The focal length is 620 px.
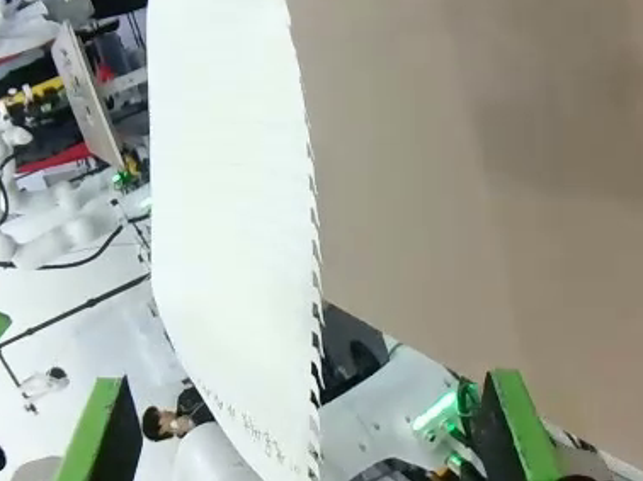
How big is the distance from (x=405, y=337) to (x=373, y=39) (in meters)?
0.297

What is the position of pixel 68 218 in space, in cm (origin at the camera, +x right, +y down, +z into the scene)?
(-103.5, -8.5, 238.9)

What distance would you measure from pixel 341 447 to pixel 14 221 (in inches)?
78.99

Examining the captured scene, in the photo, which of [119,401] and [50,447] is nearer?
[119,401]

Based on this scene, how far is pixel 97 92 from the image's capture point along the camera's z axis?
6.809 ft

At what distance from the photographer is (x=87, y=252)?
8.076ft

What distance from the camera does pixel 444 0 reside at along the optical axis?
33.6 centimetres

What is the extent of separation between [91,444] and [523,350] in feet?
1.200

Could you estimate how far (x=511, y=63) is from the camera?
314 millimetres

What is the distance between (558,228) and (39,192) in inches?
96.88

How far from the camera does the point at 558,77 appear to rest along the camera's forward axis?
0.944 feet

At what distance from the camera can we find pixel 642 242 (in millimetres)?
286

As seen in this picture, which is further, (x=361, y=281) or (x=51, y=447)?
(x=51, y=447)

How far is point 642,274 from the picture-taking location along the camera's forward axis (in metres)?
0.293

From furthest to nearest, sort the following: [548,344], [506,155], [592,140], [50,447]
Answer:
[50,447] → [548,344] → [506,155] → [592,140]

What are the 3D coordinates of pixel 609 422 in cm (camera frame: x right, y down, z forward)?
(18.8, 12.1, 36.3)

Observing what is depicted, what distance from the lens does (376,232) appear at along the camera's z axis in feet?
1.790
